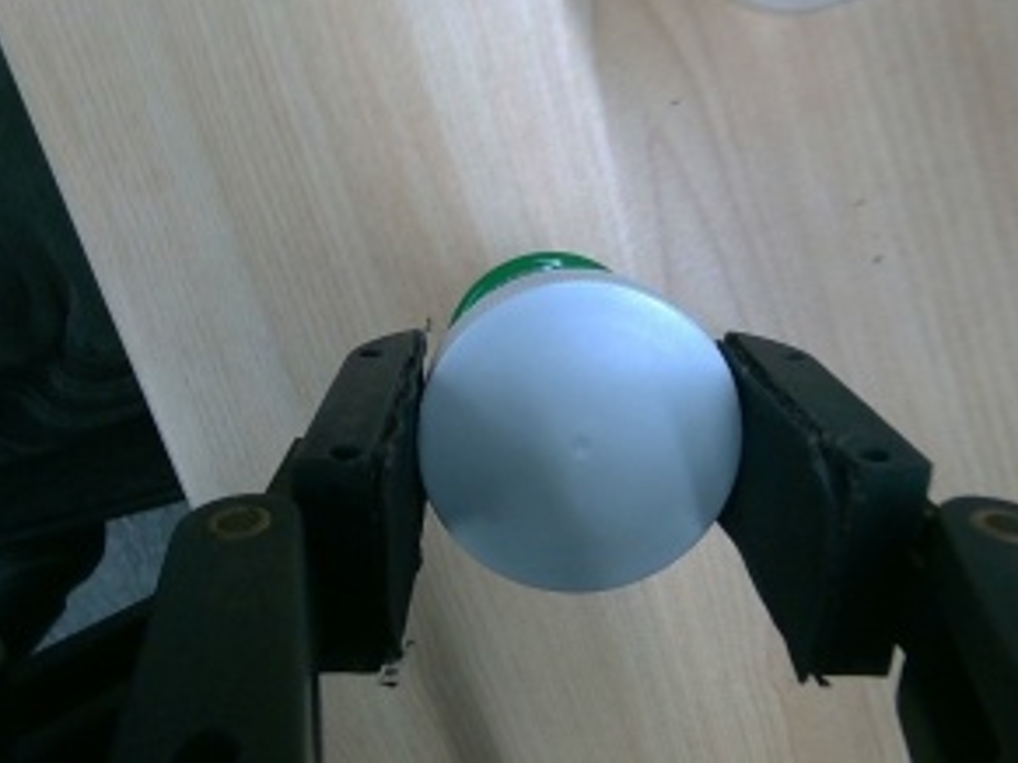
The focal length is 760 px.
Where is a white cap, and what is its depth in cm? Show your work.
Pixel: (582, 400)
Edge pixels: (421, 432), (739, 432)
Size in the image = 739 − 421 = 318 px
True size ≈ 3.8 cm
Depth = focal length × true size / size in the image = 760 × 3.8 / 318 = 9.1 cm
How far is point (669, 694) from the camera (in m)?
0.191
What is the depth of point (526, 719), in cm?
19.1
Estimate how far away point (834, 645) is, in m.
0.075
